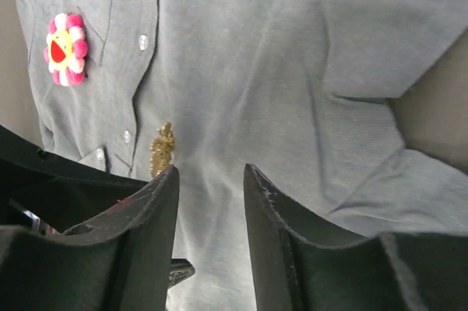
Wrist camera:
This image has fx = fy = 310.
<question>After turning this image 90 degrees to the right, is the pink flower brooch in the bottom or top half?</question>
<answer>top</answer>
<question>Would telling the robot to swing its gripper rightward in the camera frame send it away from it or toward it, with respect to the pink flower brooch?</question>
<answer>away from it</answer>
